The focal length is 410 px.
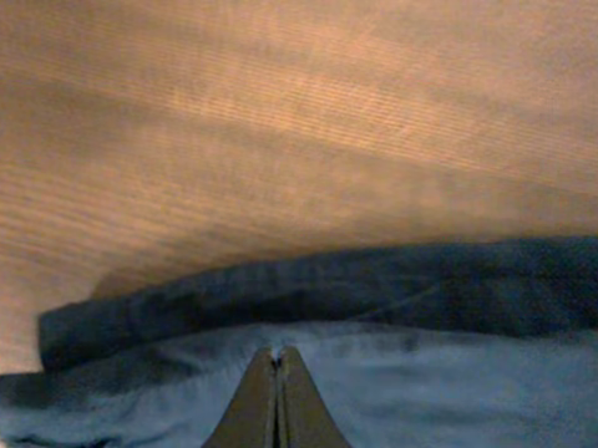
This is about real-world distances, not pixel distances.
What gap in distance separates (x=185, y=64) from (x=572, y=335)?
0.25 metres

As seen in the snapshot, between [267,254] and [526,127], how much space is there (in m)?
0.16

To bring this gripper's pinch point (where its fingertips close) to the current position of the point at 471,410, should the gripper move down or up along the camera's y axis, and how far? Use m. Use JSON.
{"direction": "down", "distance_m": 0.061}

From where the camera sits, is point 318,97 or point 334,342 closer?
point 334,342

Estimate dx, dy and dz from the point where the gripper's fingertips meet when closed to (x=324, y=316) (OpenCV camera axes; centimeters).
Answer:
(1.8, 1.3, 11.2)

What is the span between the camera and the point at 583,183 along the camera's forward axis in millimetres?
222

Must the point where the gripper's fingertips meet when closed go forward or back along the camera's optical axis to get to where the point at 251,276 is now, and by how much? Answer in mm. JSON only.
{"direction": "forward", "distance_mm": 113}

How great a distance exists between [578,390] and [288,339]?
14.8 centimetres

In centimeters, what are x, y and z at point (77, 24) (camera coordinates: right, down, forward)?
(-13.1, -11.8, 23.2)

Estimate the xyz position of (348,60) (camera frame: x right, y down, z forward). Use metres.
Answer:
(0.028, -0.093, 0.230)

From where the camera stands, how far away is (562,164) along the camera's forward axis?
22.3 centimetres

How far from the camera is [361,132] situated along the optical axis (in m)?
0.23

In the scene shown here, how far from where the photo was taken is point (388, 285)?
21.1 centimetres

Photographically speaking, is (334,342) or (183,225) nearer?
(334,342)

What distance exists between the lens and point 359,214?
0.22 metres

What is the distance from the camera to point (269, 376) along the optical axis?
0.08 m

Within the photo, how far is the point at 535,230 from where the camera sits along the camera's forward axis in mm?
219

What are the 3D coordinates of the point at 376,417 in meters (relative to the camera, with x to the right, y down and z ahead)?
(0.039, 0.099, 0.206)

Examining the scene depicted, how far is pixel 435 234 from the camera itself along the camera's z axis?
21.9cm

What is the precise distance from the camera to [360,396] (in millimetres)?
204

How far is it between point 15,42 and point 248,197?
6.64 inches

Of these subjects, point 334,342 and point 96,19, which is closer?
point 334,342

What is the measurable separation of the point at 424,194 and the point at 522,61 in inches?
3.74

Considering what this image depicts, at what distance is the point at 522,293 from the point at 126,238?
0.697 feet

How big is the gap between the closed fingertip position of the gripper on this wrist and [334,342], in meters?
0.11
